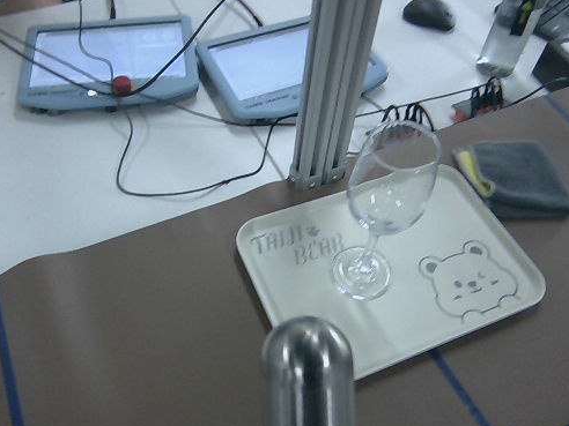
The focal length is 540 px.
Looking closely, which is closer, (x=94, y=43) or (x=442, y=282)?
(x=442, y=282)

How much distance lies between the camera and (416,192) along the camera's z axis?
477 mm

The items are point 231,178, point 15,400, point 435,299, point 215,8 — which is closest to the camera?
point 15,400

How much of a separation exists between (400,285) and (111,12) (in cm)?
83.3

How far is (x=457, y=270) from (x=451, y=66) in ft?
1.856

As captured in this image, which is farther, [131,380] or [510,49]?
[510,49]

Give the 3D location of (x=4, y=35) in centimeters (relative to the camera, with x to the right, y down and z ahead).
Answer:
(-53.5, -33.9, 103.4)

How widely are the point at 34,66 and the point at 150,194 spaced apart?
359mm

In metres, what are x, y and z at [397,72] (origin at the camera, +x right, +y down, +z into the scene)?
(0.212, -0.265, 1.030)

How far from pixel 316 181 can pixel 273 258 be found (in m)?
0.124

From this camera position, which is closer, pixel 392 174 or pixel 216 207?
pixel 392 174

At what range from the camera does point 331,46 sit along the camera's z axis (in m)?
0.537

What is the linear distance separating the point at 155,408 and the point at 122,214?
1.175 feet

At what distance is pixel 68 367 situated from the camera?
523mm

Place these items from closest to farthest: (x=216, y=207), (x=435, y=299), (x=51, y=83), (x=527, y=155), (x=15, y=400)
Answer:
(x=15, y=400) < (x=435, y=299) < (x=216, y=207) < (x=527, y=155) < (x=51, y=83)

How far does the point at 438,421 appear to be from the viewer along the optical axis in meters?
0.511

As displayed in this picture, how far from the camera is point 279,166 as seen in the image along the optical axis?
2.837ft

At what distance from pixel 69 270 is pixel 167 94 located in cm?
42.7

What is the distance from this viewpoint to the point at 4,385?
50.7 cm

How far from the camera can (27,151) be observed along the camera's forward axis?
2.810ft

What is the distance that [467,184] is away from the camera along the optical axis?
0.702 meters

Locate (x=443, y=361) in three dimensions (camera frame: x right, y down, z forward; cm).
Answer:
(16.4, 15.4, 55.2)

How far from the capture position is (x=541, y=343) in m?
0.573
